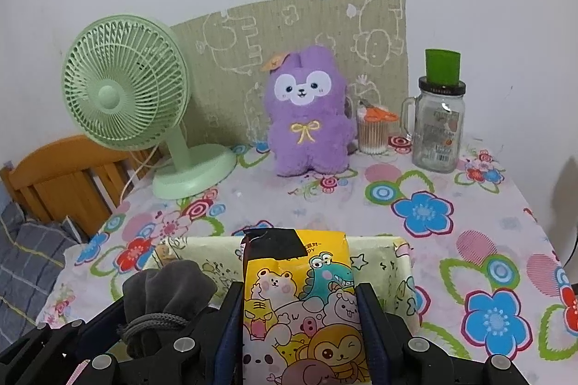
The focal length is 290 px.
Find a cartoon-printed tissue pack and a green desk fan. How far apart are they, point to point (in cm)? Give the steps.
Cartoon-printed tissue pack: at (304, 342), depth ≈ 9.4 cm
Green desk fan: at (124, 71), depth ≈ 27.8 cm
Gap across the image ≈ 32.5 cm
Depth gap = 27.8 − 9.4 = 18.4 cm
Total distance = √(gap across the image² + depth gap²) = √(32.5² + 18.4²) = 37.3 cm
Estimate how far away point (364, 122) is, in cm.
43.8
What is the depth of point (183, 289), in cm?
12.3
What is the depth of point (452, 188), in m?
0.373
